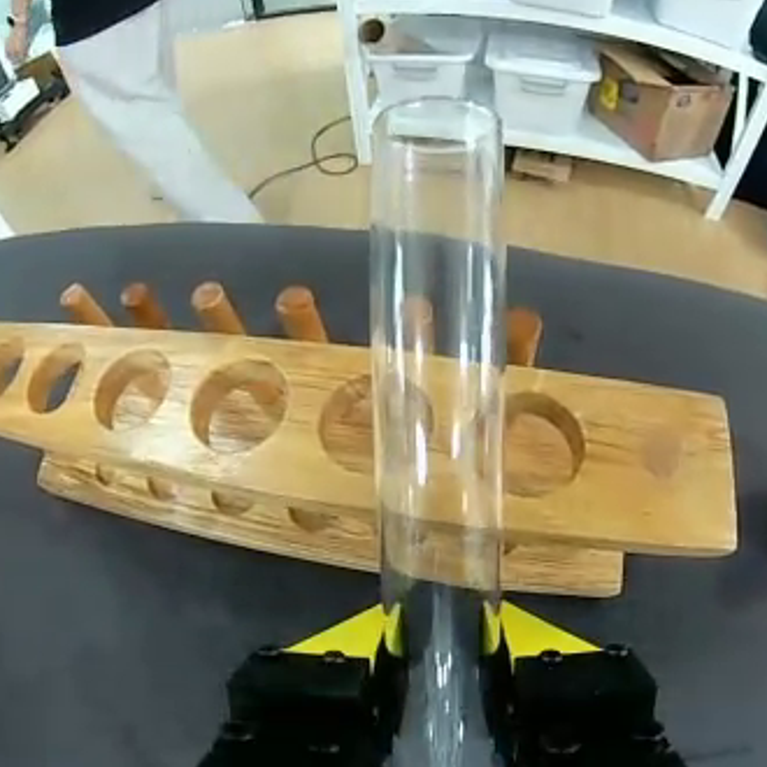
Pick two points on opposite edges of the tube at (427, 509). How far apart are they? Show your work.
Actual size ~ 2.1 cm
Edges: (380, 509), (500, 509)
Size in the image = 500 - 380 = 120 px
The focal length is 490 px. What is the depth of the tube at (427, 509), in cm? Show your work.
Distance from the camera = focal length * actual size / size in the image = 490 * 2.1 / 120 = 8.6 cm
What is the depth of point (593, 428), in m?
0.09
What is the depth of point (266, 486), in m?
0.09
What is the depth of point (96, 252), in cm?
22.5
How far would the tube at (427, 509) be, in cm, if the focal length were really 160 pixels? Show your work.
Distance from the camera = focal length * actual size / size in the image = 160 * 2.1 / 120 = 2.8 cm
